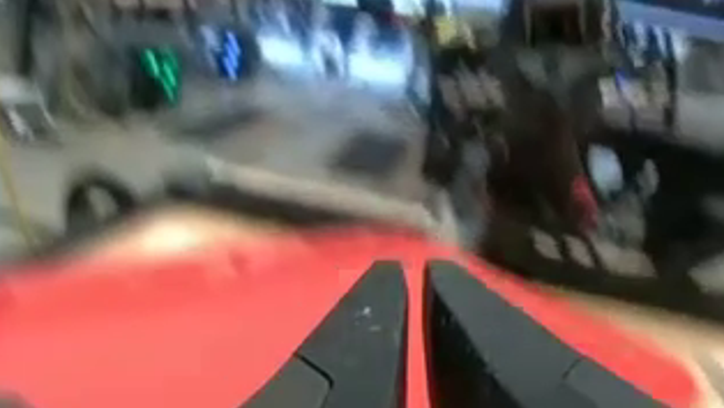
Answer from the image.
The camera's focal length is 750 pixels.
Operator: Depth reading at point 259,35? Answer in a sentence.
Robot: The camera is 571.0 centimeters from point 259,35.
Operator: distance camera point 559,312
Answer in a sentence.
Robot: It's about 68.0 centimeters away.
Operator: Which is closer to the camera if you compare point 317,349 and point 33,93? Answer in a sentence.
Robot: It looks like point 317,349 is nearer.
